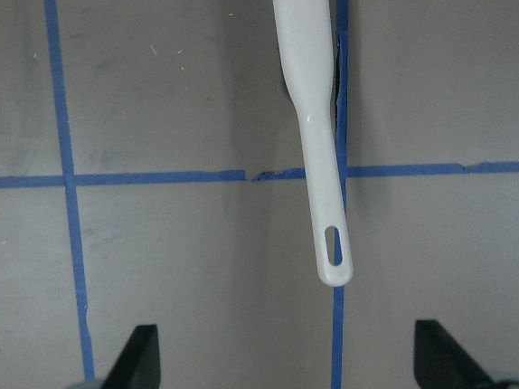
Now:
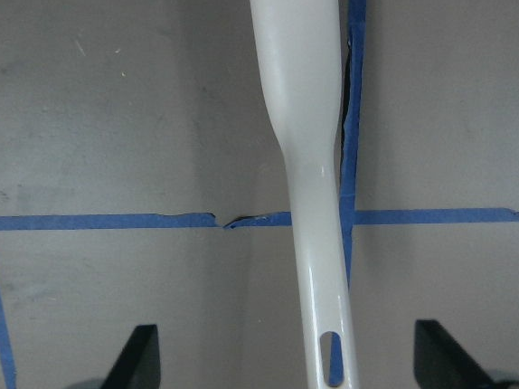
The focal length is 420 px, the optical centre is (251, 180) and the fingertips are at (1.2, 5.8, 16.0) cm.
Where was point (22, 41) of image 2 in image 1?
[113, 45]
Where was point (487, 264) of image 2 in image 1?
[447, 208]
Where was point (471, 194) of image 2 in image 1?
[431, 153]
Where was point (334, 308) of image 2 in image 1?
[334, 213]
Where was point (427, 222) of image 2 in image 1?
[399, 174]
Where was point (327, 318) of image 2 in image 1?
[330, 217]
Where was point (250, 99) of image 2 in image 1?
[270, 86]
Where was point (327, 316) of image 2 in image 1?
[330, 216]
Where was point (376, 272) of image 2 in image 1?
[365, 214]
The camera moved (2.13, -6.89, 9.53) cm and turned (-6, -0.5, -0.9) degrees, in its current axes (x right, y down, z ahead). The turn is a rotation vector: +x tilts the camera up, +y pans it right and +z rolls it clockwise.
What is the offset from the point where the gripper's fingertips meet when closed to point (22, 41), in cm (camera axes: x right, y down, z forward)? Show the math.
Same point in image 1: (113, 45)
Lens distortion: small
Corrected for the turn = (113, 45) rotated by (6, 0.5, 0.9) degrees = (114, -7)
Disparity in x = 114 − 22 = 92 px
Pixels from centre = 114 − 251 = -137 px
Depth = (focal length × move right − pixels from centre × move ahead) ÷ disparity = (420 × 2.13 − (-137) × 9.53) ÷ 92 = (894.6 − (-1305.61)) ÷ 92 = 2200.21 ÷ 92 = 23.9 cm
Right of the camera = (x − centre x) × depth ÷ focal length = (22 − 251) × 23.9 ÷ 420 = -13.0 cm
Down from the camera = (y − centre y) × depth ÷ focal length = (41 − 180) × 23.9 ÷ 420 = -7.9 cm
From the fingertips = (right, down, depth) − fingertips = (-13.0, -7.9, 23.9) − (1.2, 5.8, 16.0) = (-14.2, -13.7, 7.9) cm
Between the fingers? no
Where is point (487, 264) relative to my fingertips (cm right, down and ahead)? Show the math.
Same point in image 1: (447, 208)
Lens distortion: small
Corrected for the turn = (447, 208) rotated by (6, 0.5, 0.9) degrees = (451, 167)
Disparity in y = 167 − 264 = -97 px
Pixels from centre = 167 − 180 = -13 px
Depth = (focal length × move down − pixels from centre × move ahead) ÷ disparity = (420 × (-6.89) − (-13) × 9.53) ÷ (-97) = (-2893.8 − (-123.89)) ÷ (-97) = -2769.91 ÷ (-97) = 28.6 cm
Right of the camera = (x − centre x) × depth ÷ focal length = (487 − 251) × 28.6 ÷ 420 = 16.1 cm
Down from the camera = (y − centre y) × depth ÷ focal length = (264 − 180) × 28.6 ÷ 420 = 5.7 cm
From the fingertips = (right, down, depth) − fingertips = (16.1, 5.7, 28.6) − (1.2, 5.8, 16.0) = (14.9, -0.1, 12.6) cm
Between the fingers? no
